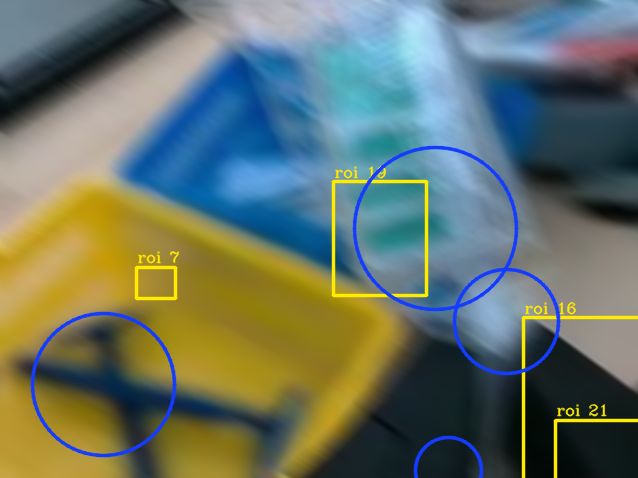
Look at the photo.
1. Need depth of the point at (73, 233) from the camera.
32.6 cm
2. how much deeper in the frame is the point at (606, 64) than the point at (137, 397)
7.2 cm
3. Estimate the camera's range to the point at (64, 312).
32.8 cm
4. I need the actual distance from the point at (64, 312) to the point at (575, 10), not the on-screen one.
28.4 cm
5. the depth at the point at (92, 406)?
31.2 cm
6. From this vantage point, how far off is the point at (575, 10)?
38.0 cm
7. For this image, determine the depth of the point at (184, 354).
32.6 cm
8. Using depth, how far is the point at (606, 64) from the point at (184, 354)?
24.5 cm
